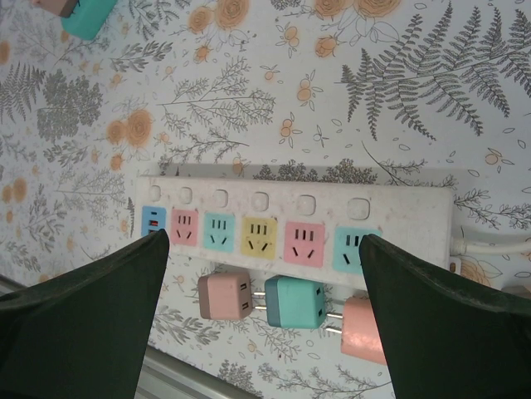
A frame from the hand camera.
[request] which direction does the white power strip need to go to line up with the gripper, right or left as seen in the picture?
[reply] left
[request] what move in the camera's directions, left/right, up/down and forward/back, gets the teal plug near column 294, row 299 to where the white power strip near column 301, row 230 is? A rough figure will do.
[reply] right: 0 inches / up: 2 inches / back: 0 inches
[request] Toward the pink plug near column 226, row 299 in the image: is the white power strip moved up or down?
[reply] down
